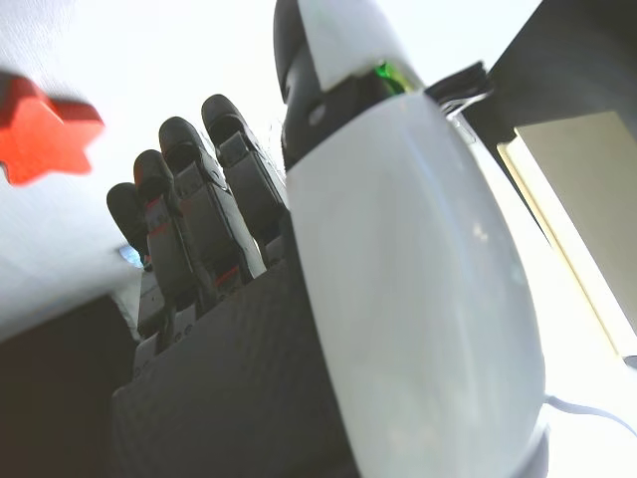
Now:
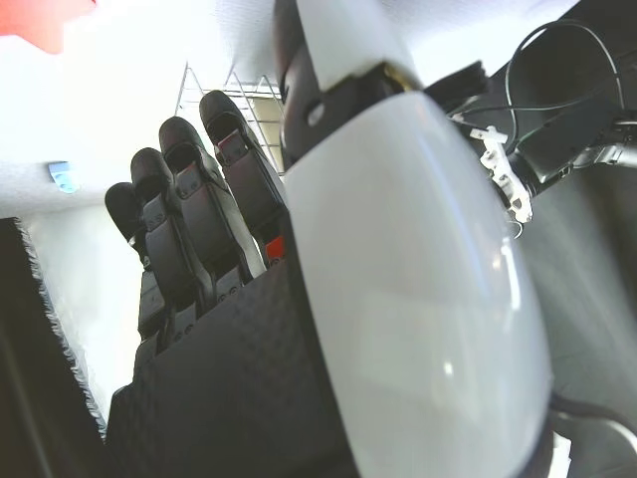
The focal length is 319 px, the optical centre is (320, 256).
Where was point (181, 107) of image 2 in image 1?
hidden
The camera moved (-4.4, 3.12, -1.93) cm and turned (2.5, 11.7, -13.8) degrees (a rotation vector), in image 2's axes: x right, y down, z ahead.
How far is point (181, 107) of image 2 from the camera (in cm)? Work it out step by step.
Match in image 1: hidden, so can't triangulate
Depth: about 21.9 cm
